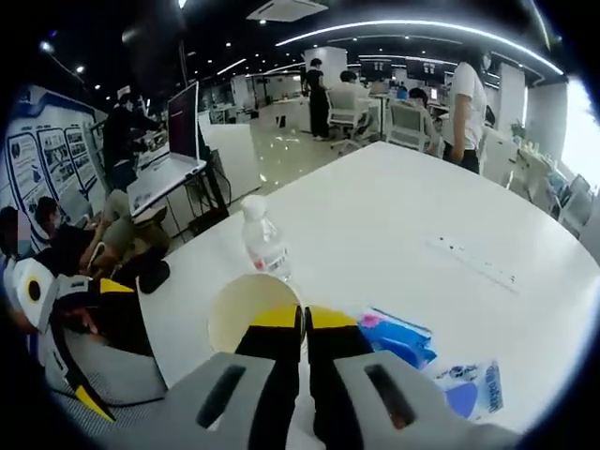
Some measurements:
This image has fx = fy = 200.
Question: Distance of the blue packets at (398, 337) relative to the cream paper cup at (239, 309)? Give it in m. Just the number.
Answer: 0.233

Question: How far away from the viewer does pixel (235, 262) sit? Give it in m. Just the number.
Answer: 0.399

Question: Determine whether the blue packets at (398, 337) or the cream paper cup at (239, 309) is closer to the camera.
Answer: cream paper cup

